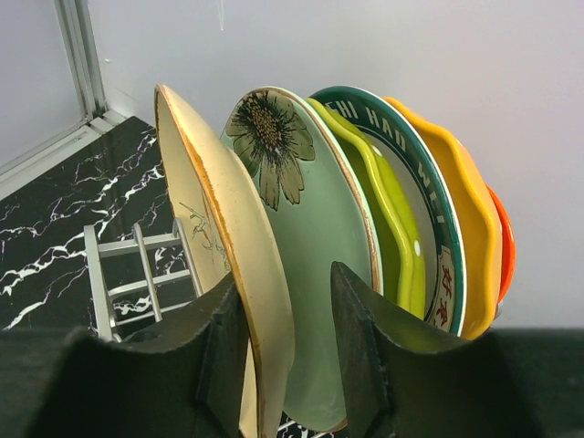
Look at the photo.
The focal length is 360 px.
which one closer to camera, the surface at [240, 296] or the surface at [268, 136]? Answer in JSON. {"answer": "surface at [240, 296]"}
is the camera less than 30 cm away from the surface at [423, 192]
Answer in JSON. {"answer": true}
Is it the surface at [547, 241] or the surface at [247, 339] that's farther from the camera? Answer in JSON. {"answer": "surface at [547, 241]"}
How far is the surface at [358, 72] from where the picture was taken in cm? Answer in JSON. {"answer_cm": 39.9}
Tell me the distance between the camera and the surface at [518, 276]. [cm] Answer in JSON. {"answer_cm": 49.2}
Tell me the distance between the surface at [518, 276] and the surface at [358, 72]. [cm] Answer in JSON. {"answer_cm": 35.3}
